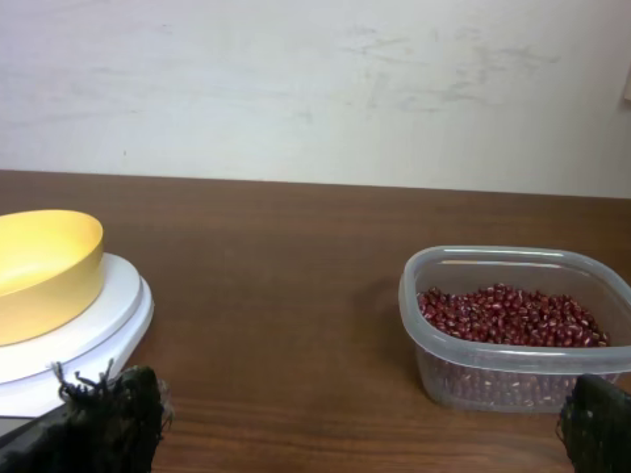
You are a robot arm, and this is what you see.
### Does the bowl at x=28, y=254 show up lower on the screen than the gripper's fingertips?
No.

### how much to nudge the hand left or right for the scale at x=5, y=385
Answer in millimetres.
About 229 mm to the left, I think.

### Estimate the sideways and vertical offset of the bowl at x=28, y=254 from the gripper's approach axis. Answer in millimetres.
You'd move 274 mm to the left and 83 mm down.

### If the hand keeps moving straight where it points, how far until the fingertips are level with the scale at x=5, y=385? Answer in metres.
0.129 m.

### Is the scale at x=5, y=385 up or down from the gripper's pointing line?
It's down in the gripper's frame.

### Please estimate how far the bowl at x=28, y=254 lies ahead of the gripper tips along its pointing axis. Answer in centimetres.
Roughly 22.7 cm ahead of the tips.

